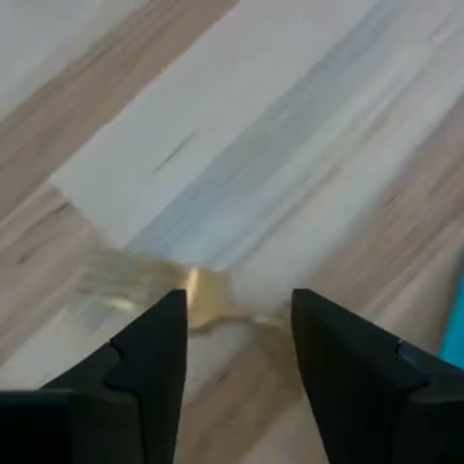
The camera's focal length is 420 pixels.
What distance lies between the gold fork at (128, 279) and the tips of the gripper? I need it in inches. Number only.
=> 2.6
